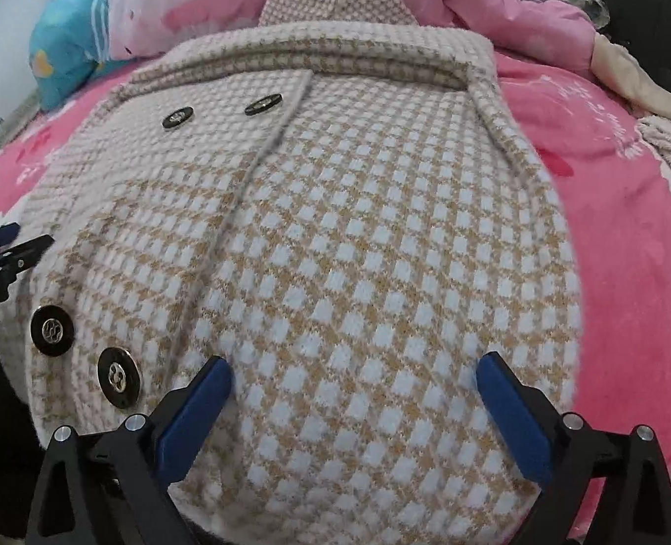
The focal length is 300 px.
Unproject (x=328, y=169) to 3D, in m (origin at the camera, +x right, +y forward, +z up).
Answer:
(-0.004, 0.147, 0.052)

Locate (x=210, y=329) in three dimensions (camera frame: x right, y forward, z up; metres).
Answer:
(-0.047, 0.107, -0.021)

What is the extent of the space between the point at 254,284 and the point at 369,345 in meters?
0.048

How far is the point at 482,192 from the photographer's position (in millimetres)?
134

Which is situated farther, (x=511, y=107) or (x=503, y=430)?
(x=511, y=107)

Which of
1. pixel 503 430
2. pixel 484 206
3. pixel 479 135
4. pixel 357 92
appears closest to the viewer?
pixel 503 430

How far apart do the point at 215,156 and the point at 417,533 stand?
19.7 centimetres

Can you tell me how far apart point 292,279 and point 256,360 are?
0.032m

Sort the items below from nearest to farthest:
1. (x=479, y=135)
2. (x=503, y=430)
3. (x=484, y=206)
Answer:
(x=503, y=430) < (x=484, y=206) < (x=479, y=135)

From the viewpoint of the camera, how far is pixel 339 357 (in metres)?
0.100

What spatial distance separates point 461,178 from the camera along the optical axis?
5.52 inches

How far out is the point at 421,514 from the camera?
0.250 feet

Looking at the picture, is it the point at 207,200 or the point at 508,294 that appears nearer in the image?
the point at 508,294

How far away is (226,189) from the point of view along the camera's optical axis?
0.136m

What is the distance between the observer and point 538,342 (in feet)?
0.304

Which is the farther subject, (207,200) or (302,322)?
(207,200)

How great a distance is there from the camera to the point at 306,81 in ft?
0.667

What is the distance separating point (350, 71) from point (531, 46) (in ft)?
1.151

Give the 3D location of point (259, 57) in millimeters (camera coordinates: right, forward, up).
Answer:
(-71, 218, 193)

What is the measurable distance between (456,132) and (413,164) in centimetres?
4.9

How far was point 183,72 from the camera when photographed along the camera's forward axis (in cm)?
23.8

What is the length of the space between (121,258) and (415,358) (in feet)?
0.454

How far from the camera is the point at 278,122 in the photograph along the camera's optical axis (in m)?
0.165
